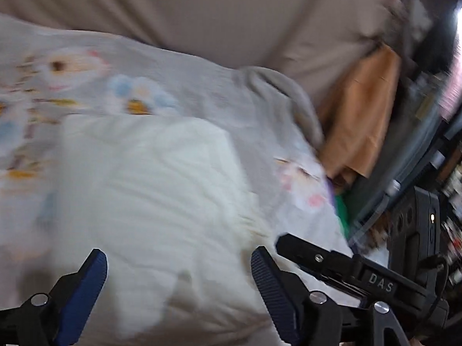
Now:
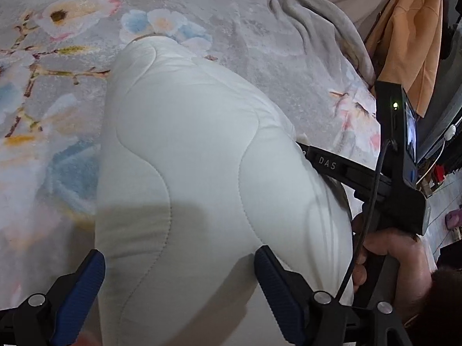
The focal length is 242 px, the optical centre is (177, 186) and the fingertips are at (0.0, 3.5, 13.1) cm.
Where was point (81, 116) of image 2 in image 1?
[73, 165]
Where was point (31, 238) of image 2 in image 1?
[28, 255]
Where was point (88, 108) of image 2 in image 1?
[79, 160]
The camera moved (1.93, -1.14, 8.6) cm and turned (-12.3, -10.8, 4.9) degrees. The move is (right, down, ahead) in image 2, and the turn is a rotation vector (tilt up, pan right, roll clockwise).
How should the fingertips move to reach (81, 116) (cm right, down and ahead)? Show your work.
Match in image 1: (73, 165)
Lens distortion: noticeable, but triangulation still works here
Without the rotation = (73, 165) rotated by (12.3, 10.8, -4.9) degrees = (117, 121)
Disparity in x = 117 - 81 = 36 px
Pixels from centre = 117 - 177 = -60 px
Depth = (focal length * move right - pixels from centre * move ahead) / disparity = (242 * 1.93 - (-60) * 8.6) / 36 = (467.06 - (-516)) / 36 = 983.06 / 36 = 27.3 cm
Right of the camera ~ -11.9 cm
Down from the camera ~ -8.7 cm
Offset = (right, down, depth) - fingertips = (-11.9, -8.7, 27.3) - (0.0, 3.5, 13.1) = (-11.9, -12.2, 14.2) cm
Is that point where the fingertips would close? no
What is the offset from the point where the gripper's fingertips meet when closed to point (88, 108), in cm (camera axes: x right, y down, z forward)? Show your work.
Match in image 1: (79, 160)
Lens distortion: noticeable, but triangulation still works here
Without the rotation = (79, 160) rotated by (12.3, 10.8, -4.9) degrees = (122, 115)
Disparity in x = 122 - 88 = 34 px
Pixels from centre = 122 - 177 = -55 px
Depth = (focal length * move right - pixels from centre * move ahead) / disparity = (242 * 1.93 - (-55) * 8.6) / 34 = (467.06 - (-473)) / 34 = 940.06 / 34 = 27.6 cm
Right of the camera ~ -11.1 cm
Down from the camera ~ -9.8 cm
Offset = (right, down, depth) - fingertips = (-11.1, -9.8, 27.6) - (0.0, 3.5, 13.1) = (-11.1, -13.3, 14.5) cm
Is that point where the fingertips would close? no
